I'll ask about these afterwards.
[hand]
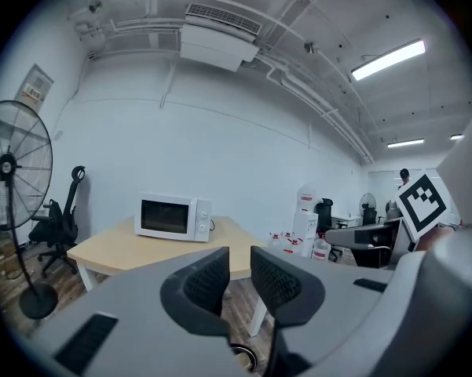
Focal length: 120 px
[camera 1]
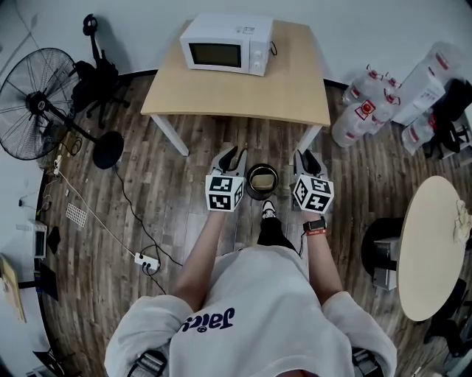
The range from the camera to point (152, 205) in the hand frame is 0.60 meters.
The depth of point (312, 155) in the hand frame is 2.31 meters.
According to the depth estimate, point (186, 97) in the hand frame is 1.43 meters from the camera.
